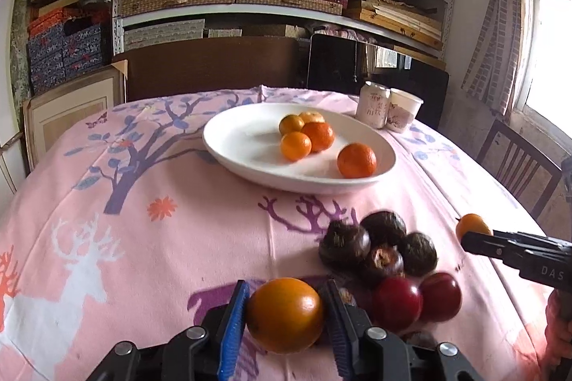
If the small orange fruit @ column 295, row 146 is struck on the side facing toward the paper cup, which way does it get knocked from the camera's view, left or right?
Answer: left
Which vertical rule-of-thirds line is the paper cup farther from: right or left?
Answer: left
